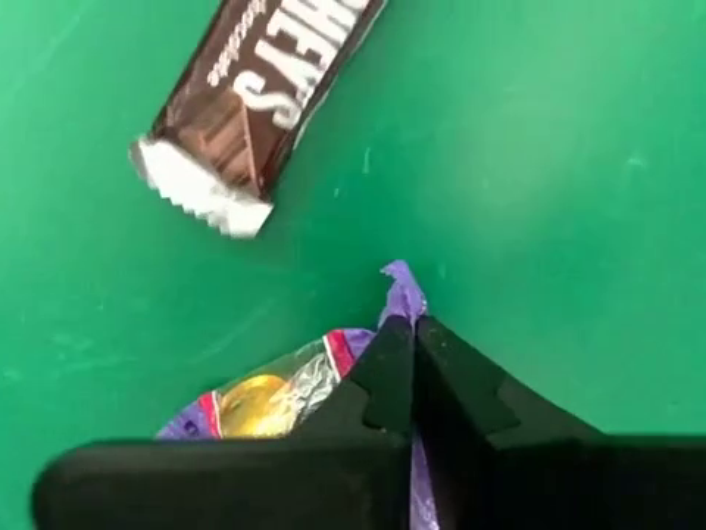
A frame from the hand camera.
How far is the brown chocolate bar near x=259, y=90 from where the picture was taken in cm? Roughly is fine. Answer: The brown chocolate bar near x=259, y=90 sits about 10 cm away.
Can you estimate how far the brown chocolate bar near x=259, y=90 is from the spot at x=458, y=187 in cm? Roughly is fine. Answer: Somewhere around 5 cm.
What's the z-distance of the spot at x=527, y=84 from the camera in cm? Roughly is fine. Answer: Maybe 10 cm.
